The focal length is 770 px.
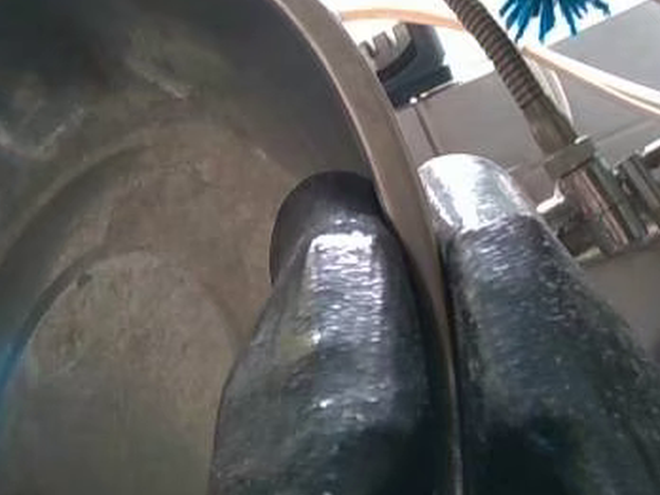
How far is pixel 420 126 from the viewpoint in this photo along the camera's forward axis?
517 millimetres

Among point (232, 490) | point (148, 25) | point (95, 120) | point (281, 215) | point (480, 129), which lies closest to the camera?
point (232, 490)

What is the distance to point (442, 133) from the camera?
522mm

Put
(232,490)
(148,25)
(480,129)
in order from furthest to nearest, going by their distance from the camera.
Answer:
(480,129)
(148,25)
(232,490)

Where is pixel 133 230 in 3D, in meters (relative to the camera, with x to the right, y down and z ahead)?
(-0.046, -0.004, 0.176)

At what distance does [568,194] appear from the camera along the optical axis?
1.083ft

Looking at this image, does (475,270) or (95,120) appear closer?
(475,270)

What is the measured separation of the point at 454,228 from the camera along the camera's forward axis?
0.077 m

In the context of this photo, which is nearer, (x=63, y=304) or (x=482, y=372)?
(x=482, y=372)

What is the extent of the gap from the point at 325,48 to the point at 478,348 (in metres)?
0.047

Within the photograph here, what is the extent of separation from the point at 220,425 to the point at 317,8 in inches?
2.30

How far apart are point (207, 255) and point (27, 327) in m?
0.063

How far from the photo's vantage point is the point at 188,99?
162 mm

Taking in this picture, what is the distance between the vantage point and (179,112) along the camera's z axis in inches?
6.51

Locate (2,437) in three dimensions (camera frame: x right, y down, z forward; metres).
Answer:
(-0.082, 0.048, 0.189)

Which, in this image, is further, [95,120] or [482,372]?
[95,120]

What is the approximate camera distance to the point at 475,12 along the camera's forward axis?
1.127 feet

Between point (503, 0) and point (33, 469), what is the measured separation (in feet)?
0.929

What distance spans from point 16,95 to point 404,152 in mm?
129

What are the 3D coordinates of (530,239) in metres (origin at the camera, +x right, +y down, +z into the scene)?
(0.019, -0.001, 0.071)

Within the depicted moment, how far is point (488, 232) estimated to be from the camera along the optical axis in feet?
0.240

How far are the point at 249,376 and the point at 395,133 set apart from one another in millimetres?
36

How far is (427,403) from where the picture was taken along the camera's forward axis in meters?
0.060
